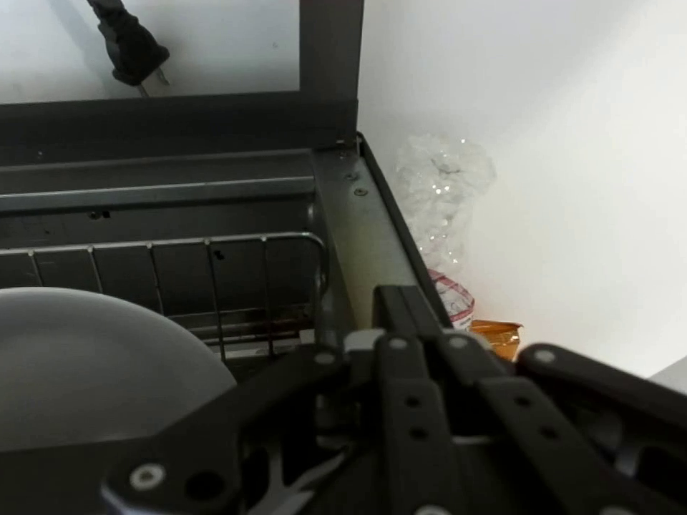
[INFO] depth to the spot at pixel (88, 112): 23.5 centimeters.
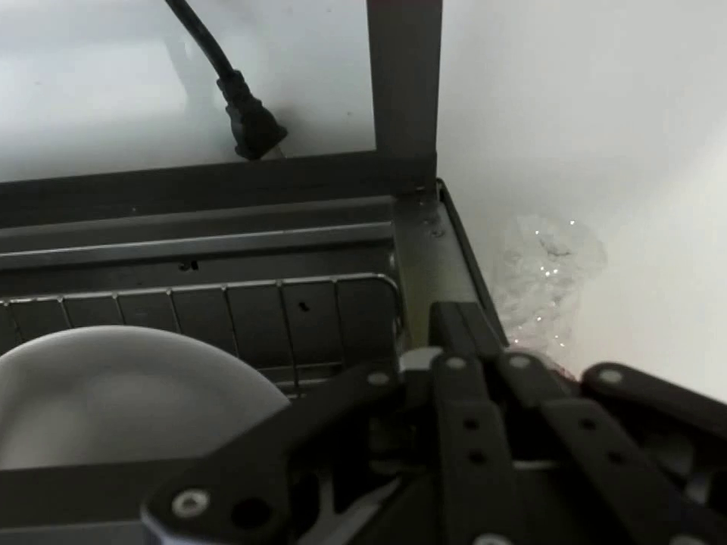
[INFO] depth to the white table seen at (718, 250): 33.0 centimeters.
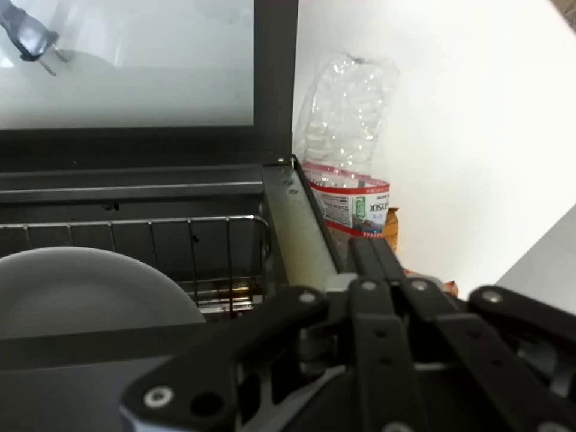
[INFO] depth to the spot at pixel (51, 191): 29.1 centimeters.
